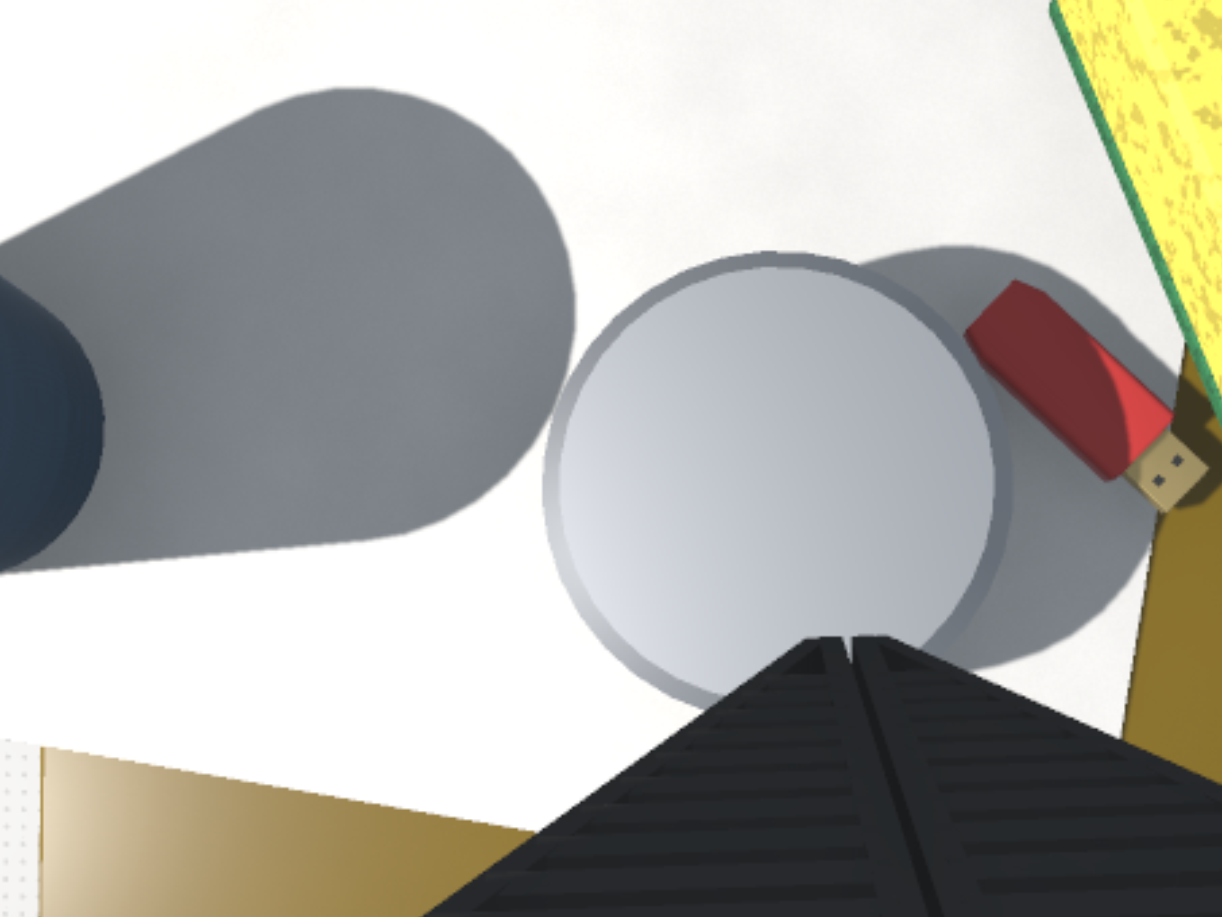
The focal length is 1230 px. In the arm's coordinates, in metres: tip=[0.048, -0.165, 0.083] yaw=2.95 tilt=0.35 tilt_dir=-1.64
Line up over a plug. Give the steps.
Plug: pixel (1083, 395)
Where the gripper would land: (838, 671)
Offset right in the image: about 0.050 m
Offset up in the image: about 0.051 m
Image right, in the arm's axes = (cos(yaw), sin(yaw)) = (cos(2.95), sin(2.95)) = (-0.982, 0.190)
Image up, in the arm's axes = (-sin(yaw), cos(yaw)) = (-0.190, -0.982)
Move = offset right * image right + offset up * image up = 0.050 * (-0.982, 0.190) + 0.051 * (-0.190, -0.982) = (-0.059, -0.041) m
Target = tip + move = (0.048, -0.165) + (-0.059, -0.041) = (-0.011, -0.206) m
Length of the move = sqrt((-0.059)^2 + (-0.041)^2) = 0.072 m
Lined up before the move (within 0.02 m)? 0.072 >= 0.02, so no
